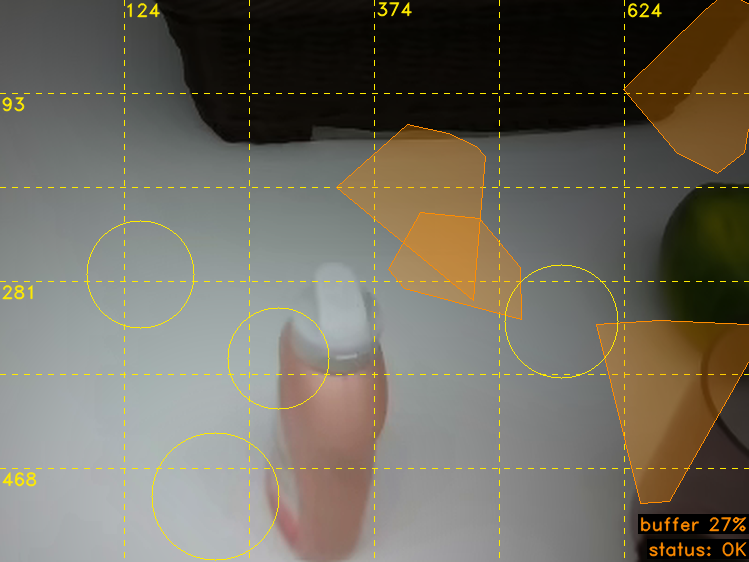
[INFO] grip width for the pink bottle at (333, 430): 3 centimeters
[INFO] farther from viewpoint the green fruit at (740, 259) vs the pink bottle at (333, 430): the green fruit
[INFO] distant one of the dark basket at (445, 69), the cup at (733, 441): the dark basket
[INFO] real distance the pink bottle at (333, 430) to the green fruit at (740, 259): 20 centimeters
